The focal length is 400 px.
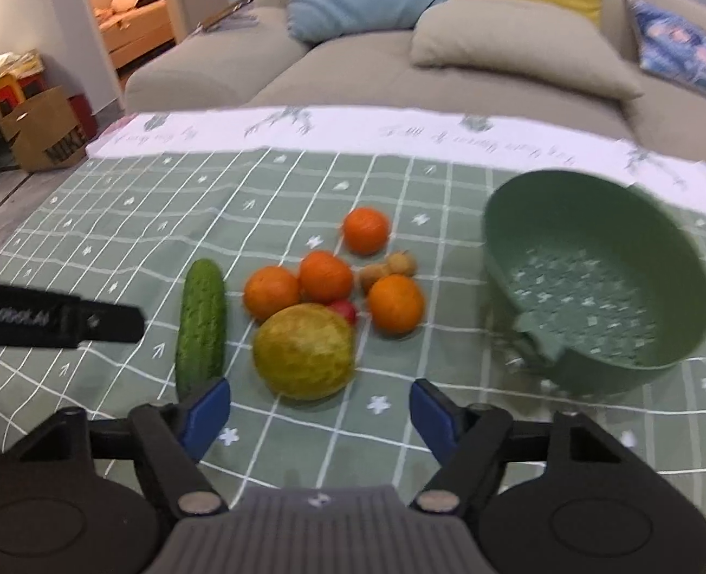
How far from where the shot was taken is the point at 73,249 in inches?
16.37

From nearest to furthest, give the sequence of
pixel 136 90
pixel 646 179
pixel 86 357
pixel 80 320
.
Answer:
pixel 80 320
pixel 86 357
pixel 646 179
pixel 136 90

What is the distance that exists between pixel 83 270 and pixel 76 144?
1.628 metres

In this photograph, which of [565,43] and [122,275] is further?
[565,43]

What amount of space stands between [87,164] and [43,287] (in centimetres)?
31.5

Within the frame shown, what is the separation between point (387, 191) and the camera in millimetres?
428

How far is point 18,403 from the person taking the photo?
267 millimetres

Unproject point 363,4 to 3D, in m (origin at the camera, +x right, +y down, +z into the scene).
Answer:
(0.040, -0.707, 0.842)

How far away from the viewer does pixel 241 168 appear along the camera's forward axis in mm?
480

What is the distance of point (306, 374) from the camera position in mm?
240

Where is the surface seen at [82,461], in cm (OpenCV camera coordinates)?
(-5.0, 3.3, 5.9)

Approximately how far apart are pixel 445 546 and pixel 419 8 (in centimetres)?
108.1

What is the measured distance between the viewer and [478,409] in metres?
0.099

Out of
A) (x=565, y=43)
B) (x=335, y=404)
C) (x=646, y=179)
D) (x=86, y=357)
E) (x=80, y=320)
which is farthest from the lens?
(x=565, y=43)

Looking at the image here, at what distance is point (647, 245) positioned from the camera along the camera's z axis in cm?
28.5

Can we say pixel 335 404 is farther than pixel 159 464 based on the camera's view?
Yes

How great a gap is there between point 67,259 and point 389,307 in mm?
389

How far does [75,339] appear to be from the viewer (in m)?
0.105

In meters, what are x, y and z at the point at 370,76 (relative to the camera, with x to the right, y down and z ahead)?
(0.038, -0.383, 0.671)

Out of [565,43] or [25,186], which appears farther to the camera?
[25,186]

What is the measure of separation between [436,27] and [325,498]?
0.814 m

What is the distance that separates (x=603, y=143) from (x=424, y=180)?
0.311m

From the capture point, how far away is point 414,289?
0.966 feet
